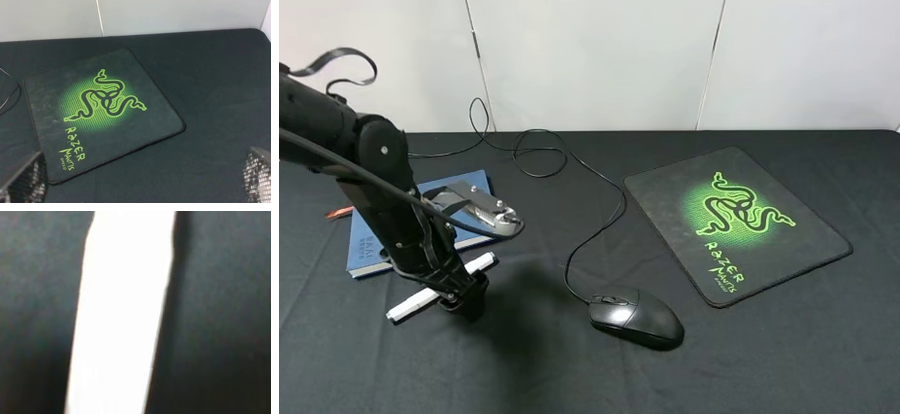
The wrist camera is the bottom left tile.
Depth reading at the pen at (122, 344)? Report lengths in centimeters. Number only.
11.2
At what distance from the camera does the surface at (147, 281) appear? Report lengths in centimeters. Number only.
10.9
Give me the depth of the surface at (148, 333). Report lengths in centimeters. Number only.
11.2
